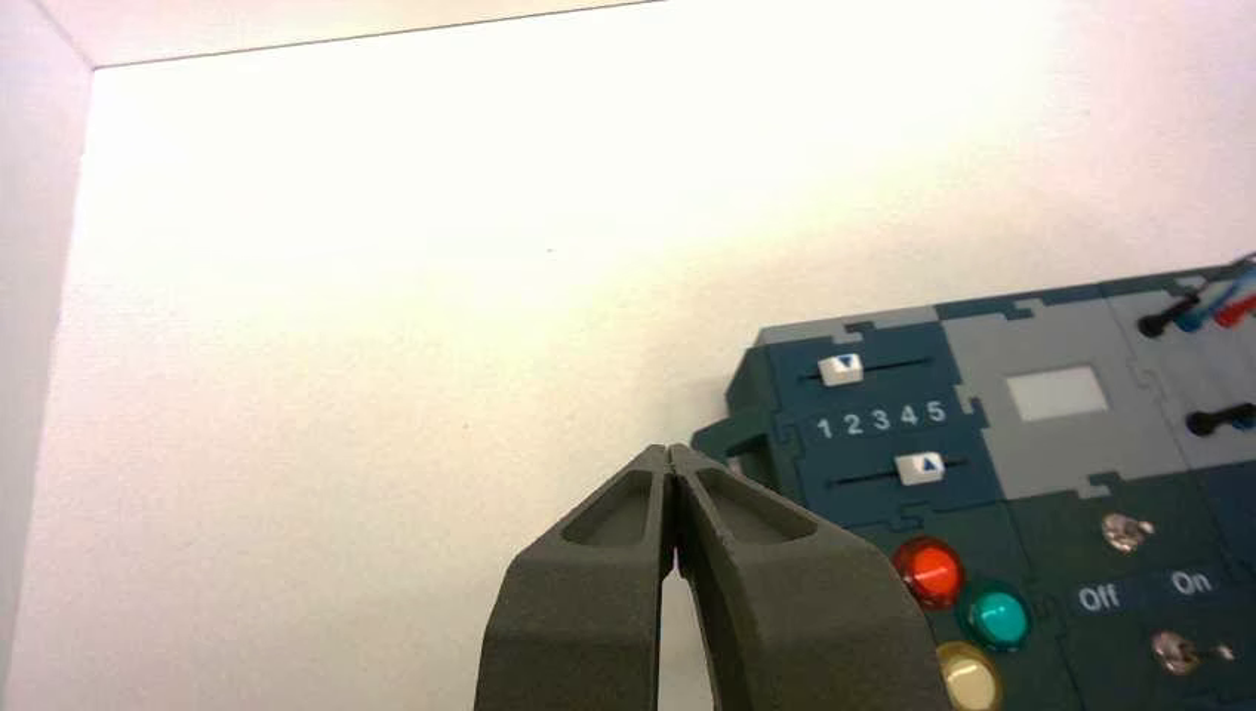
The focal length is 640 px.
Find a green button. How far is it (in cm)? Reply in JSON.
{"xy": [996, 618], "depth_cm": 28.2}
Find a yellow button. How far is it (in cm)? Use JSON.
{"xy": [969, 677], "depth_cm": 27.6}
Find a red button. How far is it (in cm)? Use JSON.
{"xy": [932, 571], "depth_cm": 29.0}
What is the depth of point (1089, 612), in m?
0.292
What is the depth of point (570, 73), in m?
0.521
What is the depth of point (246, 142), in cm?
49.0
